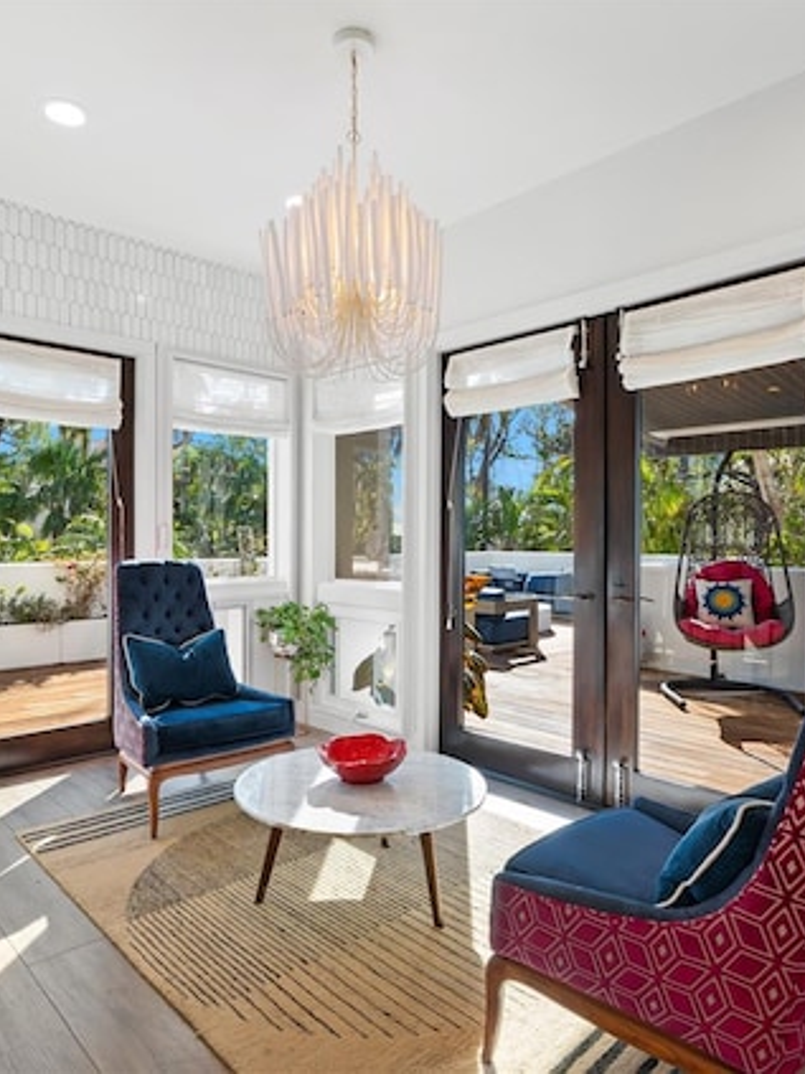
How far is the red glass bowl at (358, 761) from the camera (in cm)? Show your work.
Opposite edges: (321, 758), (407, 750)
Actual size ≈ 29.5 cm
Size in pixels = √((407 − 321)² + (758 − 750)²) = 86 px
Focal length ≈ 760 px
Depth = focal length × actual size / size in pixels = 760 × 29.5 / 86 = 260.7 cm
